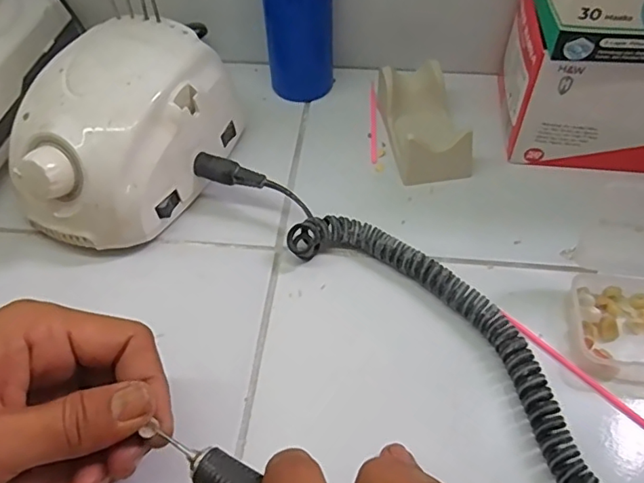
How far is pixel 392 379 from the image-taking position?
11.15 inches

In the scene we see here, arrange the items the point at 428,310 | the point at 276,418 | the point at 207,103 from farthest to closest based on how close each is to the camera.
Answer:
the point at 207,103, the point at 428,310, the point at 276,418

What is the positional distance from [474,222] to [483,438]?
138 mm

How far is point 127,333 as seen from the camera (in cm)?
24.3

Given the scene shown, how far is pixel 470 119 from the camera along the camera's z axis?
40.3 cm

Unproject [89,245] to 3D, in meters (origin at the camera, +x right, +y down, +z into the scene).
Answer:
(-0.142, 0.002, 0.331)

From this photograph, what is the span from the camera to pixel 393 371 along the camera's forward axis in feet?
0.938

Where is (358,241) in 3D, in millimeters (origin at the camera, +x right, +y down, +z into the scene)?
(22, 0, 326)

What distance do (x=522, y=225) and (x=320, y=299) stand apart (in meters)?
0.139

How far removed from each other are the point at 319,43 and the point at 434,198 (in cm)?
15.0

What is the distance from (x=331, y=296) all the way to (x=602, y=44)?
0.662ft

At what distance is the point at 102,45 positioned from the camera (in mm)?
339

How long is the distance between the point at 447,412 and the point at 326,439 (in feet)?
0.201

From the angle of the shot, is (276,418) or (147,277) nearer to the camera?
(276,418)

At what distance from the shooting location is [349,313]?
1.016 ft

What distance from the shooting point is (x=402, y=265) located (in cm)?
31.5

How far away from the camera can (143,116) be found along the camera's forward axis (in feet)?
1.024

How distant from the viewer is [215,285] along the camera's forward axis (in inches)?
12.74

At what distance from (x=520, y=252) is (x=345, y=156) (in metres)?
0.136

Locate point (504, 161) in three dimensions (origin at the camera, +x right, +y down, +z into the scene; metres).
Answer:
(0.127, -0.056, 0.380)

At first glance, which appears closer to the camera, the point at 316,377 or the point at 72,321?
the point at 72,321

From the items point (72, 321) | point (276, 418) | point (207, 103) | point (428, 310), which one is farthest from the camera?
point (207, 103)
